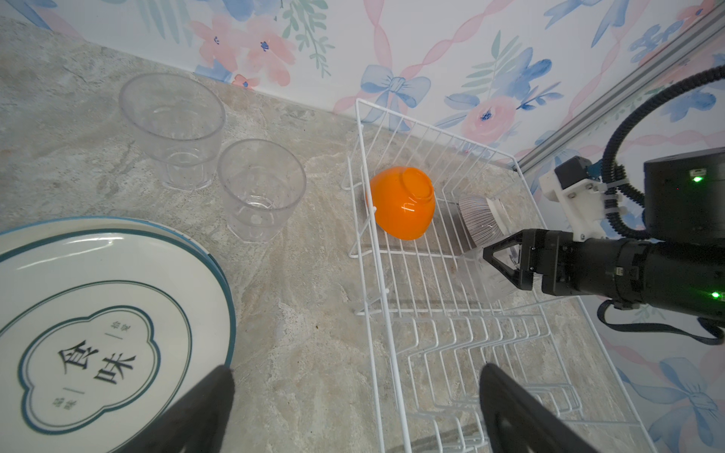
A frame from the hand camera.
Toward the plate at (111, 299), the orange bowl at (401, 187) must move in the image in this vertical direction: down.
toward the orange bowl at (401, 187), the camera-relative depth direction for the plate at (111, 299): farther
In this picture, the orange bowl at (401, 187) is positioned, with respect to the plate at (111, 299), to the right.
